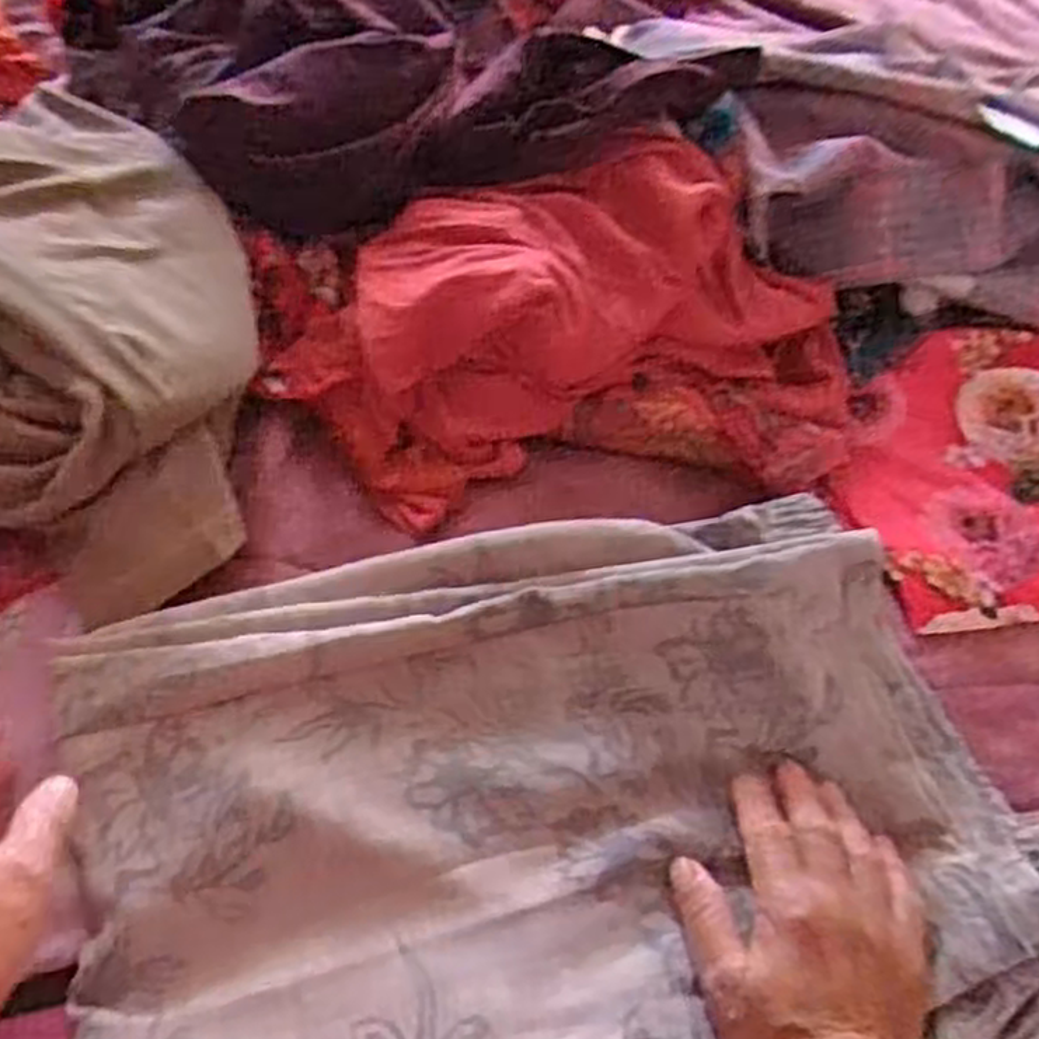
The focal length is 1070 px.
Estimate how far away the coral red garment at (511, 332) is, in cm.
64.6
